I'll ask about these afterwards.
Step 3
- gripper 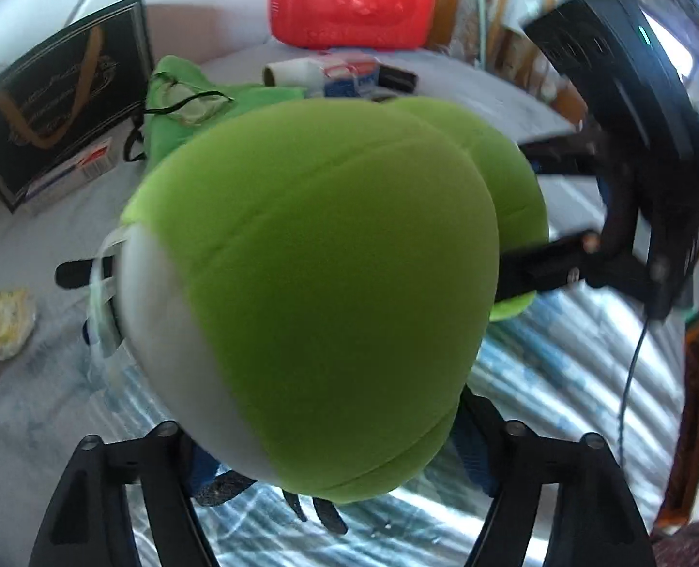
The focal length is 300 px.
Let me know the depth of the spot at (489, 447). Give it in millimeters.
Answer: ~71 mm
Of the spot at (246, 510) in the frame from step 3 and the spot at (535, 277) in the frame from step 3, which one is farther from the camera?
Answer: the spot at (246, 510) in the frame from step 3
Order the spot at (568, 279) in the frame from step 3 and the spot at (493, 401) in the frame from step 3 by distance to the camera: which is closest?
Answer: the spot at (568, 279) in the frame from step 3
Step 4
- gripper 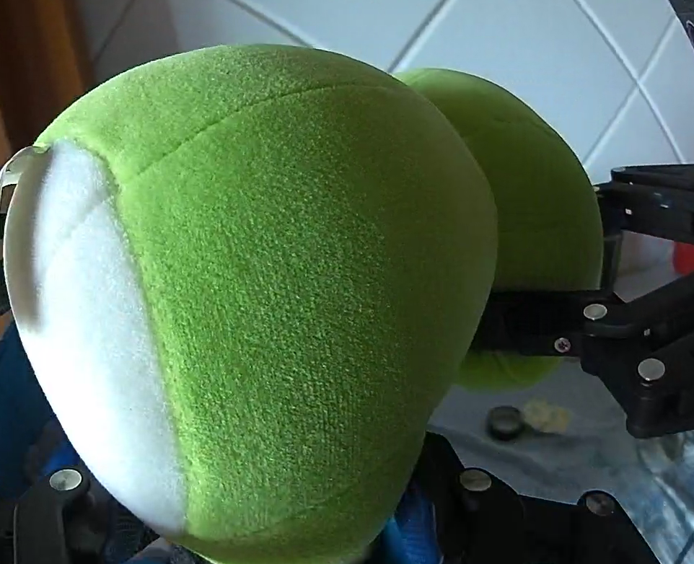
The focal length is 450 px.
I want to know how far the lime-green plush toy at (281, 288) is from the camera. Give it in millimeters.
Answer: ~65 mm
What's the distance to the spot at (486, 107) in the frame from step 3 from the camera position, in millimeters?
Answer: ~367 mm
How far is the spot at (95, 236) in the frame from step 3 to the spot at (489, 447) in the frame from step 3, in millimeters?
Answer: ~289 mm
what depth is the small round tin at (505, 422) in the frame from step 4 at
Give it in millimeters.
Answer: ~605 mm
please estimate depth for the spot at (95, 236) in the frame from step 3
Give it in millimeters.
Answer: ~179 mm
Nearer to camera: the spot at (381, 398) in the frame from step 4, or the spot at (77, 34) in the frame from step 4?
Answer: the spot at (381, 398) in the frame from step 4
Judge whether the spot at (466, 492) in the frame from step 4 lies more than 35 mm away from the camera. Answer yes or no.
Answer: yes
